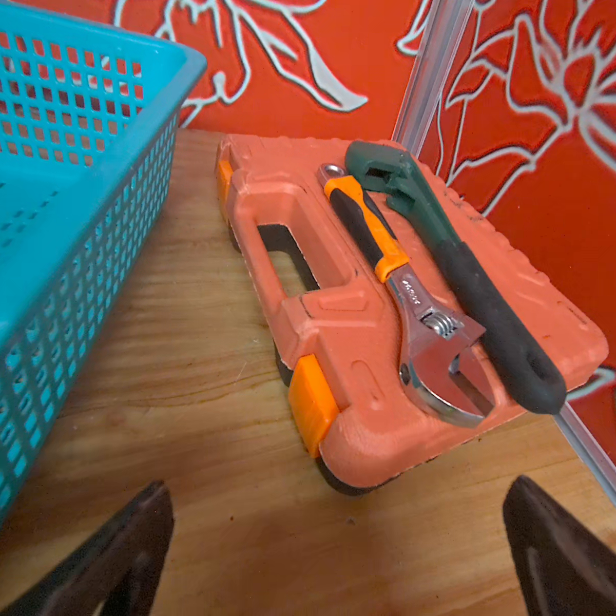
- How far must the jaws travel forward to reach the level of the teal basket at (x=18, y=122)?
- 239 millimetres along the approach axis.
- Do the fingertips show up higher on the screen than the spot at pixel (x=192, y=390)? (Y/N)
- N.
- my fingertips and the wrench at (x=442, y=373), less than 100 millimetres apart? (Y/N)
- Y
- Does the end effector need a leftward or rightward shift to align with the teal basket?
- Going by the photo, left.
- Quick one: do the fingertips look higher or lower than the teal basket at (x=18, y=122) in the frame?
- The fingertips are lower in the frame.
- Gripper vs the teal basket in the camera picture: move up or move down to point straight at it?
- Go up to aim at the teal basket.
